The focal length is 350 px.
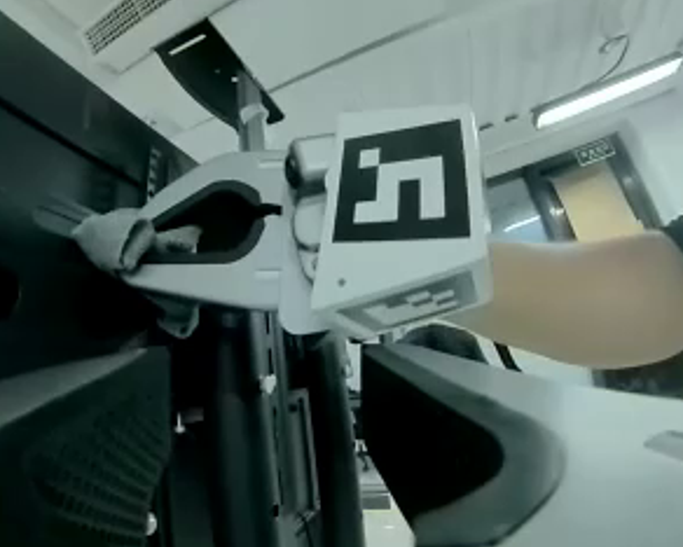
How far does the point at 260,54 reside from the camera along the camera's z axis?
1295 millimetres

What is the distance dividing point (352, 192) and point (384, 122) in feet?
0.115

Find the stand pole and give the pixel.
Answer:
(270, 524)

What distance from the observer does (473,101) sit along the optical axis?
249.3 cm

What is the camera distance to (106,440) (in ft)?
0.214

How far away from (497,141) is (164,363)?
133.44 inches

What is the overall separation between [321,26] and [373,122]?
1430mm

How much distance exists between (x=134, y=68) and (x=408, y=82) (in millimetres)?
1720

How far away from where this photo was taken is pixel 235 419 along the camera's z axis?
0.241m

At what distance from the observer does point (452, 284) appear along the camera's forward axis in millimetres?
131

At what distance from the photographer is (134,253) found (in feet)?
0.546

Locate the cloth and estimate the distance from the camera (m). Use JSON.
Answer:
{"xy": [108, 239], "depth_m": 0.157}

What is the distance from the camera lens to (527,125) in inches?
112.50

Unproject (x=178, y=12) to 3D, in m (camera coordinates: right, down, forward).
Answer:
(-0.587, -0.962, 0.982)

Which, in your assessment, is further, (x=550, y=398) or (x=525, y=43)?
(x=525, y=43)

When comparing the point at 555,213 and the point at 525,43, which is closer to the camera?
the point at 525,43

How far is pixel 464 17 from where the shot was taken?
144.7 cm

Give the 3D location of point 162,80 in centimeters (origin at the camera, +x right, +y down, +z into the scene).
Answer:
(-80.0, -85.6, 129.3)

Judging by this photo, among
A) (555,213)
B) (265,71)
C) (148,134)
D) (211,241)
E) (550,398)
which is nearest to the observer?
(550,398)
